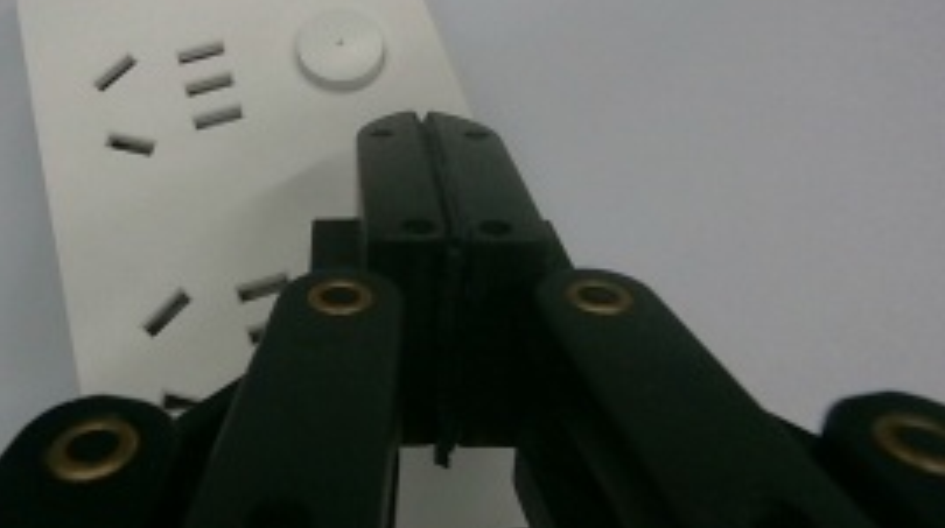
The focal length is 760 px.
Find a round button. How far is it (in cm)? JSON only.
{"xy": [337, 40], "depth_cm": 12.3}
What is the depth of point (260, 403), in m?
0.06
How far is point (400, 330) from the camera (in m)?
0.07
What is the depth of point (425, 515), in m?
0.09
